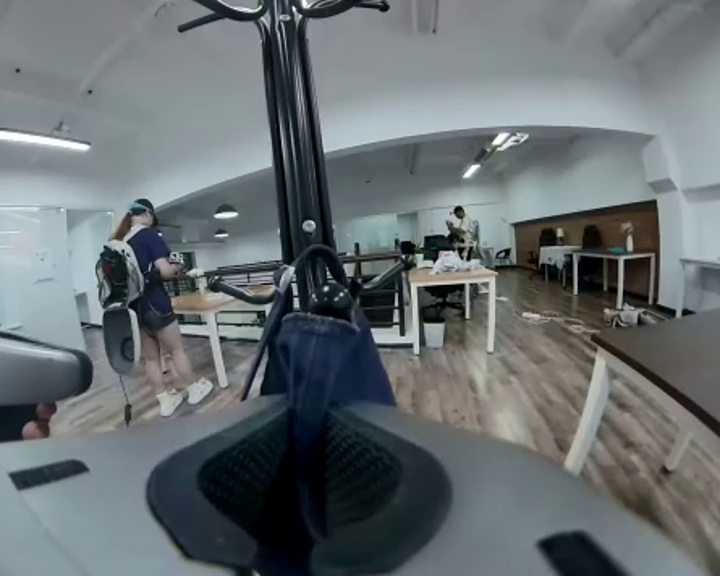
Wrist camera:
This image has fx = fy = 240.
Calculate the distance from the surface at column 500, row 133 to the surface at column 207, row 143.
Roughly 340 centimetres
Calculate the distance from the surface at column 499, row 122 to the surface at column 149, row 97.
Roughly 416 centimetres
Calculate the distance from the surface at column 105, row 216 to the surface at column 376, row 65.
Roughly 465 centimetres
